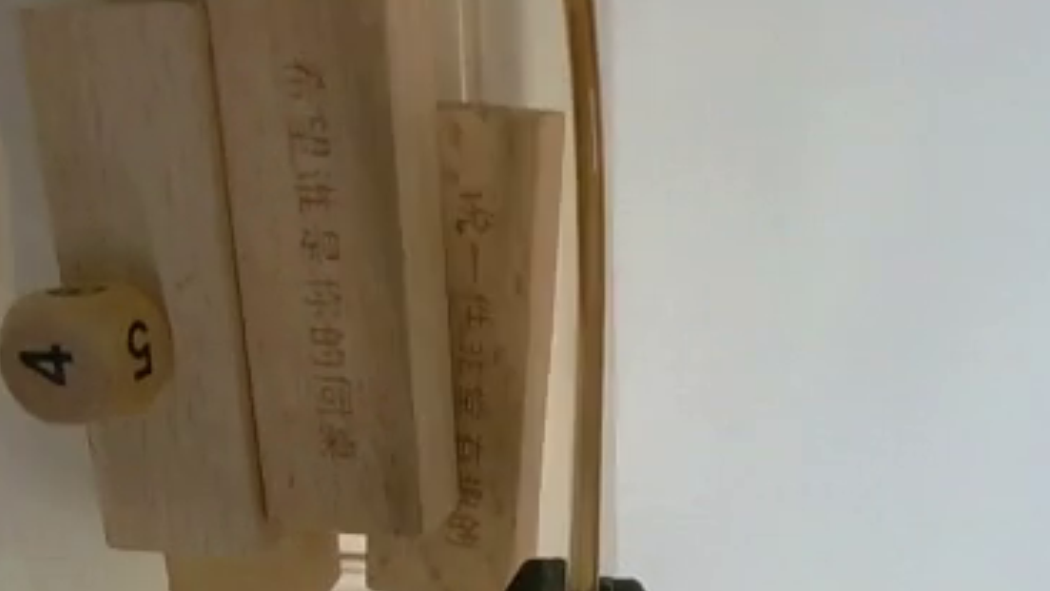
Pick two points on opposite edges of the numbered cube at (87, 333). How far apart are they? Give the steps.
Actual span ≈ 1.5 cm
Opposite edges: (87, 286), (87, 421)
Span in the image = 421 - 286 = 135 px
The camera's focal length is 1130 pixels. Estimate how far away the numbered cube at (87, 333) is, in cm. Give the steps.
Distance = focal length · actual span / span in the image = 1130 · 1.5 / 135 = 12.6 cm
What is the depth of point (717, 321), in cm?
21.7
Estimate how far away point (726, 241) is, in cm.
21.2
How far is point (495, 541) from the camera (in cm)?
16.0
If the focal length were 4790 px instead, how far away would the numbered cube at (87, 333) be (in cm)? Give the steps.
Distance = focal length · actual span / span in the image = 4790 · 1.5 / 135 = 53.2 cm
